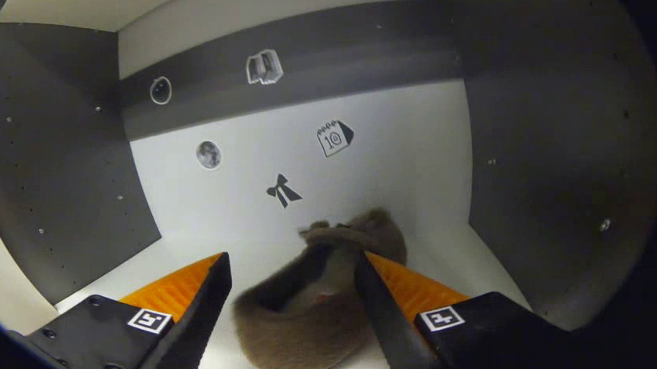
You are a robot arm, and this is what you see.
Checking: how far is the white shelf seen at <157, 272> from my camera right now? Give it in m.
approximately 0.275 m
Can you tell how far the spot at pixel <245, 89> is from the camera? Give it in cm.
approximately 26.7 cm
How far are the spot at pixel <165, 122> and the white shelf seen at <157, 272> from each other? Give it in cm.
approximately 25.0 cm
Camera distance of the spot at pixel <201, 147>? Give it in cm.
approximately 30.2 cm
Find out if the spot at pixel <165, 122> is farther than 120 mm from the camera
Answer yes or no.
yes
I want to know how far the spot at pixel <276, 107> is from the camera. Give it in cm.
approximately 27.3 cm
